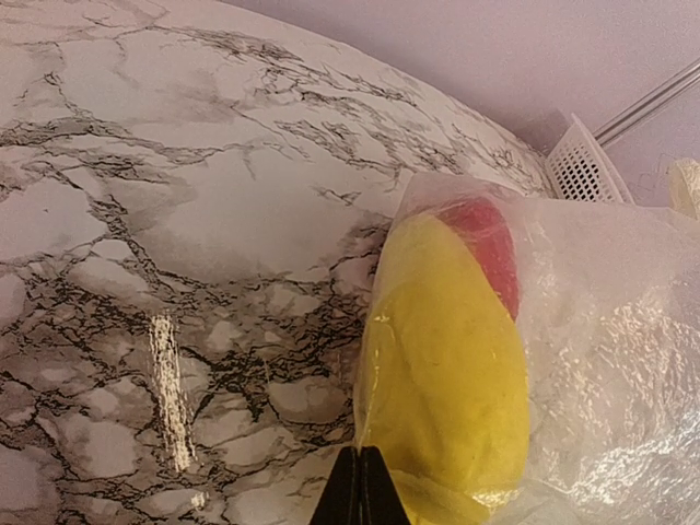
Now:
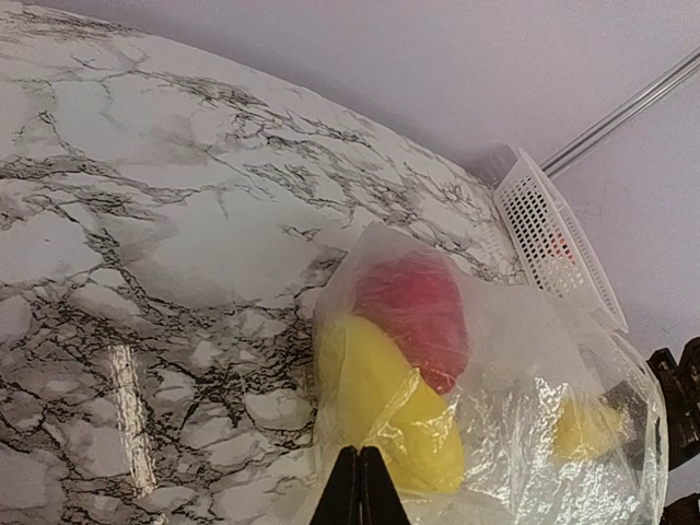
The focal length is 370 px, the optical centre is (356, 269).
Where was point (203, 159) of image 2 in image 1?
[229, 115]
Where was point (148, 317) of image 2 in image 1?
[157, 294]
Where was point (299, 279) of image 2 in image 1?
[336, 248]
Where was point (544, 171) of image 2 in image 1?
[596, 139]
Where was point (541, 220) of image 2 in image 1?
[596, 191]
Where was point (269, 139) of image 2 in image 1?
[304, 95]
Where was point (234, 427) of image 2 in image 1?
[255, 421]
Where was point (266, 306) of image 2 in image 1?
[297, 280]
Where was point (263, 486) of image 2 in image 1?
[285, 488]
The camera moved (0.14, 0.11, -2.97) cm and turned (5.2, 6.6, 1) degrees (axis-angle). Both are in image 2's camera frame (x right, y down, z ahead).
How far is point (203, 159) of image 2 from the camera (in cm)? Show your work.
Same point in image 1: (229, 115)
Lens distortion: too large to triangulate
Depth ≈ 23.3 cm
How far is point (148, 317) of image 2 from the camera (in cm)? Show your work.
Same point in image 1: (157, 294)
Lens distortion: too large to triangulate
Depth ≈ 15.7 cm
